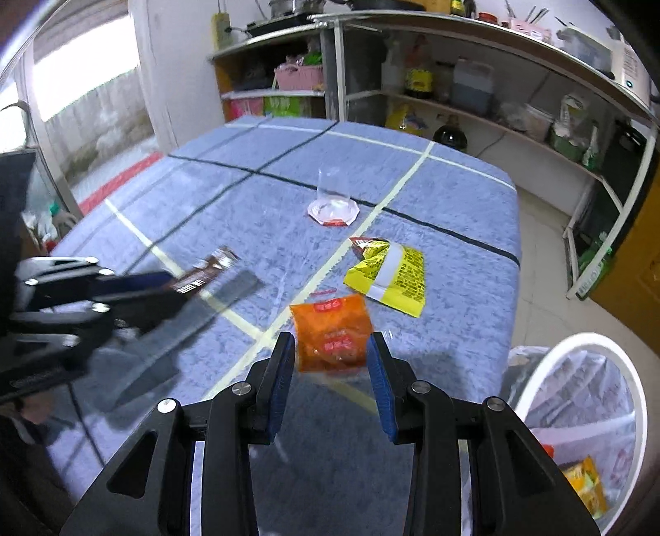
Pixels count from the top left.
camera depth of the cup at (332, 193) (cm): 24.2
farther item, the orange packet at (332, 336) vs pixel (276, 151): pixel (276, 151)
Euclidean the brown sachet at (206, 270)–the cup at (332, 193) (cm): 15.2
